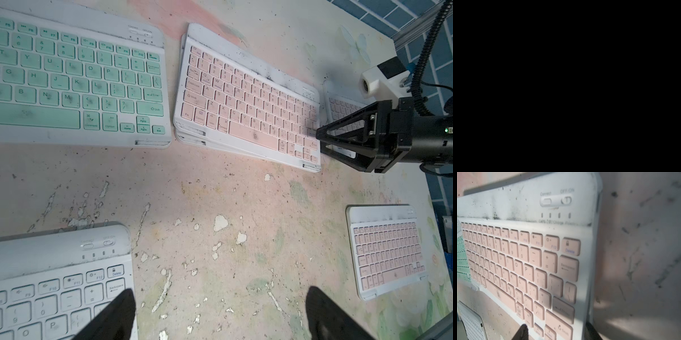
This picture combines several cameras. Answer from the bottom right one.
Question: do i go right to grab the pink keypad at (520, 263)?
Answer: no

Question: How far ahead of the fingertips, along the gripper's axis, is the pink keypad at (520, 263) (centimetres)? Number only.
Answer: 4.3

